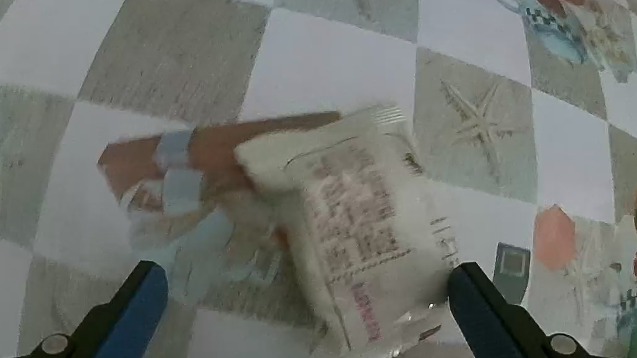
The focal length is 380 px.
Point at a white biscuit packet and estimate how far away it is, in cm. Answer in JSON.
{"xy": [370, 243], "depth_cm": 11.5}
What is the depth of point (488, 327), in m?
0.083
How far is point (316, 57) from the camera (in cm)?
15.2
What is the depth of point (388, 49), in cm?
15.9
